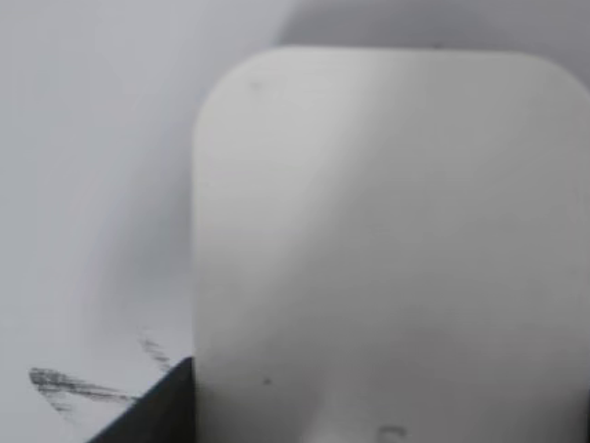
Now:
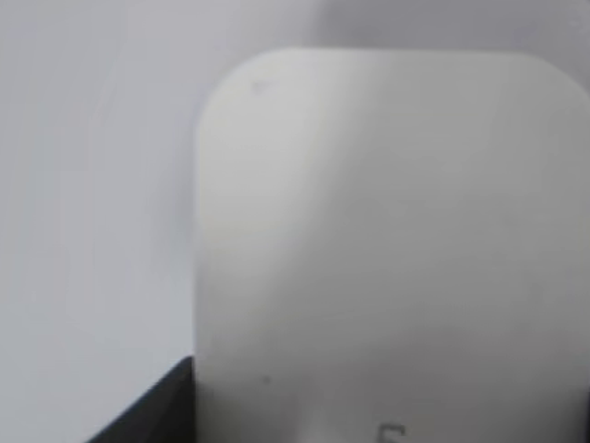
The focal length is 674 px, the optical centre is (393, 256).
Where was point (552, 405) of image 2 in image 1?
moved
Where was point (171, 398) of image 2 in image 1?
on the gripper
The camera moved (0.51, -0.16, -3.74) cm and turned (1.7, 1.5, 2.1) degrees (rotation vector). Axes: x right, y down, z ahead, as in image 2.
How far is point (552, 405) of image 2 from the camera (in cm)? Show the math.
Same point in image 1: it moved, so can't triangulate
Depth ≈ 10.1 cm
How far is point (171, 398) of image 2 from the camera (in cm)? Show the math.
Same point in image 1: it moves with the camera, so can't triangulate
Depth ≈ 9.8 cm
